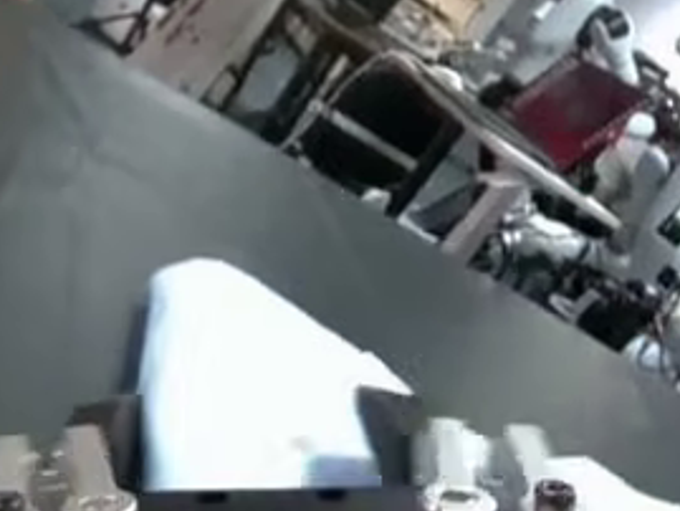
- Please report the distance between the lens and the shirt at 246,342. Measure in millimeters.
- ~247 mm
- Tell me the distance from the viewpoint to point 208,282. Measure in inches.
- ~10.8 in
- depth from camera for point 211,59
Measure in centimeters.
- ~239.7 cm
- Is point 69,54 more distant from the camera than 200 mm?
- yes
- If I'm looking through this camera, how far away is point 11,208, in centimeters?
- ~28.9 cm
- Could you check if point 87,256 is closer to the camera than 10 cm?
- no
